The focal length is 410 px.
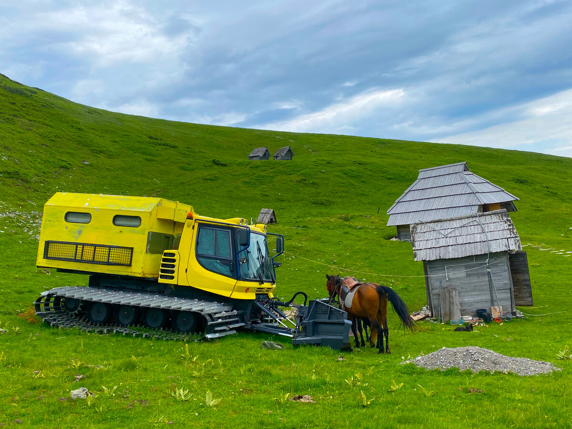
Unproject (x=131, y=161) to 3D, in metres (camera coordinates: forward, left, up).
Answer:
(71.25, 26.73, 9.21)

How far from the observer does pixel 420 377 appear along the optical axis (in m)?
9.13

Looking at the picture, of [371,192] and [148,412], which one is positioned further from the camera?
[371,192]

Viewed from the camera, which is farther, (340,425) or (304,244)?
(304,244)

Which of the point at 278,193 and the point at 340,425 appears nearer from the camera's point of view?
the point at 340,425

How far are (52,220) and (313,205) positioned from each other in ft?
153

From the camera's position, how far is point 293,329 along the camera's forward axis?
512 inches

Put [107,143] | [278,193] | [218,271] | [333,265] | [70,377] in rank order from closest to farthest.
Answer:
[70,377]
[218,271]
[333,265]
[278,193]
[107,143]

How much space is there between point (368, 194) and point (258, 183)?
18249 mm

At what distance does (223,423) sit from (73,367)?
465 centimetres

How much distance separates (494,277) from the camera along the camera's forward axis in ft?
67.3

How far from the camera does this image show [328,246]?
121 feet

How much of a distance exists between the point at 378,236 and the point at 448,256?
20.3m

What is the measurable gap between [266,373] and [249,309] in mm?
4551

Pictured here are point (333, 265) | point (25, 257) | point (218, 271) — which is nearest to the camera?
point (218, 271)

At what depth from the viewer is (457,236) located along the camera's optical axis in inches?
826

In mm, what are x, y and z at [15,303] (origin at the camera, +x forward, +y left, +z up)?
(16031, 10567, -3467)

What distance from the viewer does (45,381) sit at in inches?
326

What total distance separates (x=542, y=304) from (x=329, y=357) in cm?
1726

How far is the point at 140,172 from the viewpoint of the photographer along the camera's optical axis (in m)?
66.3

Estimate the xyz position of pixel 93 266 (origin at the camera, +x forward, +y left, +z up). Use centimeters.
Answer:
(1438, 673, -181)

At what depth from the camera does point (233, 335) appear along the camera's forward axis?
13023 millimetres

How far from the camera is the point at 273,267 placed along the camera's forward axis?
1577cm
